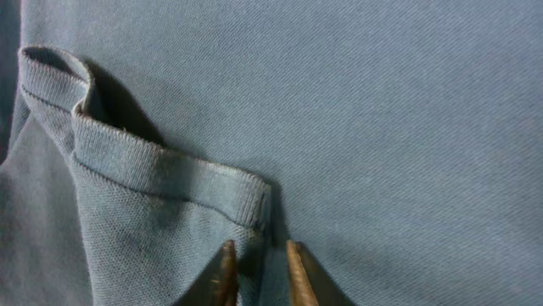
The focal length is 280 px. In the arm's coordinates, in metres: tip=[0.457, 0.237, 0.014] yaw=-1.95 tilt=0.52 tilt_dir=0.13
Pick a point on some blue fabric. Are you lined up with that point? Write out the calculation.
Blue fabric: at (362, 99)
Where the gripper would land: (281, 237)
Error right in the picture ≈ 0.033 m
Error up in the picture ≈ 0.056 m
Picture right, in the arm's axes = (cos(yaw), sin(yaw)) = (cos(-1.95), sin(-1.95)) = (-0.370, -0.929)
Picture up, in the arm's axes = (-sin(yaw), cos(yaw)) = (0.929, -0.370)
Move = error right × picture right + error up × picture up = 0.033 × (-0.370, -0.929) + 0.056 × (0.929, -0.370) = (0.040, -0.051) m
Goal = tip + move = (0.457, 0.237) + (0.040, -0.051) = (0.497, 0.186) m
Distance to move = √(0.040² + (-0.051)²) = 0.065 m
Lined up (within 0.02 m)? 0.065 ≥ 0.02, so no
